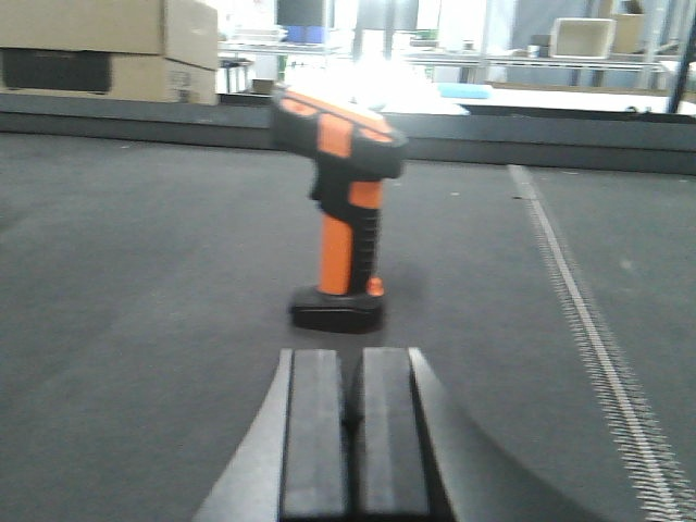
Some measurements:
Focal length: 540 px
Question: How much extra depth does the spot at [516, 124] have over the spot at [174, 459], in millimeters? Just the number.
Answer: 641

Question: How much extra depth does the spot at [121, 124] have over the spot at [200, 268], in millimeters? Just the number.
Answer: 539

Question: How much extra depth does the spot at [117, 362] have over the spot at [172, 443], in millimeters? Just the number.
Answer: 73

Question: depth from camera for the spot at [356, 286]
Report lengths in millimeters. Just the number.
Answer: 424

